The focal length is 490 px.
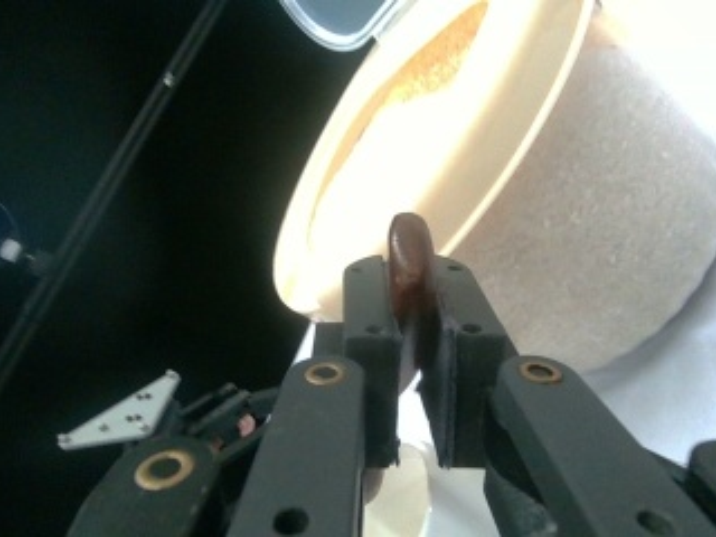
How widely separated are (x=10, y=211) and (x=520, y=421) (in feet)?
4.050

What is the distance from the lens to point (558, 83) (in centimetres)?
14.3

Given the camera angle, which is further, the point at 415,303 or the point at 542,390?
the point at 415,303

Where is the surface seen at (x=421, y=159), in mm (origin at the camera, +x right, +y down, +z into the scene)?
(20, -34, 153)

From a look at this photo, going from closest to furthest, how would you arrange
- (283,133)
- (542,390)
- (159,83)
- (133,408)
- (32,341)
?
(542,390) → (133,408) → (32,341) → (159,83) → (283,133)

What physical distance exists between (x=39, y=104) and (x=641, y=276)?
4.096 ft

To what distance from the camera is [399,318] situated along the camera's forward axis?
92mm

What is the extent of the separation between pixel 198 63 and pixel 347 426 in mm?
1346

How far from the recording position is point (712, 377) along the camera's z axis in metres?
0.194

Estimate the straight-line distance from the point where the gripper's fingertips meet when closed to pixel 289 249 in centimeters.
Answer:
14.8

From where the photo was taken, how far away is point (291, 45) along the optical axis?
1.344 meters

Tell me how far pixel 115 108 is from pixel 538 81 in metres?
1.209

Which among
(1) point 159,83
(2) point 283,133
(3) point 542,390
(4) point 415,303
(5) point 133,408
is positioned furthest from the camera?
(2) point 283,133

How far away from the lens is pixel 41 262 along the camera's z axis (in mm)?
1043

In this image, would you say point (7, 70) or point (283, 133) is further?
point (283, 133)

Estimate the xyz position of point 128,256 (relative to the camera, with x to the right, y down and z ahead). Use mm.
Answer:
(-528, -28, 1119)

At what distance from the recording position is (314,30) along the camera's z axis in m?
0.304

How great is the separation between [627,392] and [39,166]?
47.25 inches

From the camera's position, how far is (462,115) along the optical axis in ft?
0.482

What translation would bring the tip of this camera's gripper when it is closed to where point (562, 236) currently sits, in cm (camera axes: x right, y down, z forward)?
(6.3, -1.8, 5.9)

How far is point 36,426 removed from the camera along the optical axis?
1.017m

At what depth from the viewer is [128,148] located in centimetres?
113.7

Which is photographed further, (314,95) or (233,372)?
(314,95)

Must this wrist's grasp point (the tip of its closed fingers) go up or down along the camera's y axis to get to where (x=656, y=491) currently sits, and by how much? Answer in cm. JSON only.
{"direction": "down", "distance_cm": 1.7}

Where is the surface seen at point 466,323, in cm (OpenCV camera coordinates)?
(1.8, 0.9, 8.0)

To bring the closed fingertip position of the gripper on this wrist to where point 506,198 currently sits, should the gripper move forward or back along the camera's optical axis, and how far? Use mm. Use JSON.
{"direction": "forward", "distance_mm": 48}

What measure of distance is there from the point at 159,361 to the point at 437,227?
1.116 m
